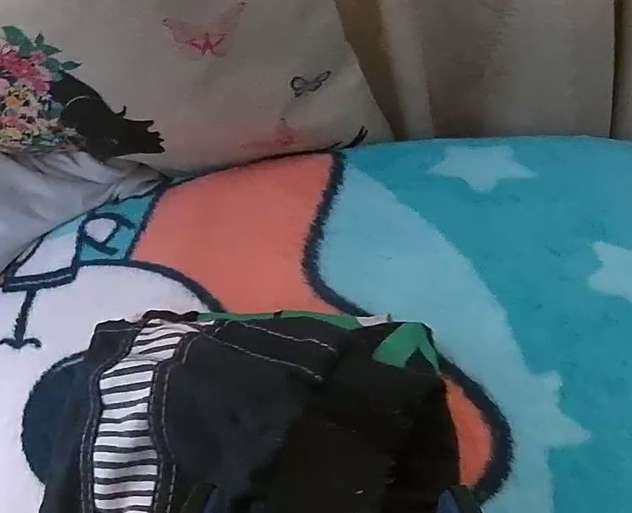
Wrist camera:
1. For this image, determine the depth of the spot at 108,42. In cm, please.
Approximately 21.7cm.
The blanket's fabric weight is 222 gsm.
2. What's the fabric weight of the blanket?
The blanket's fabric weight is 222 gsm.
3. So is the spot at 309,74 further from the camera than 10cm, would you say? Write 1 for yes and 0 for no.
1
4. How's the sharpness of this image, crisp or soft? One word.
Soft
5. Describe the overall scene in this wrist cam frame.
A dark folded garment with a black-and-white striped strip and a bit of green lies on a plush blanket with a colorful cartoon-style print in teal, orange and white. Behind it is a light pillow printed with butterflies and a dark silhouette wearing flowers. Beige fabric hangs across the background.
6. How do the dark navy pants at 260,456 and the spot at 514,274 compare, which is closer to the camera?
The dark navy pants at 260,456, by the look of it.
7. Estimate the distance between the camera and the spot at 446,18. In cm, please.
I'd estimate 26.5cm.
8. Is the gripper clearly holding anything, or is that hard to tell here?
Hard to tell
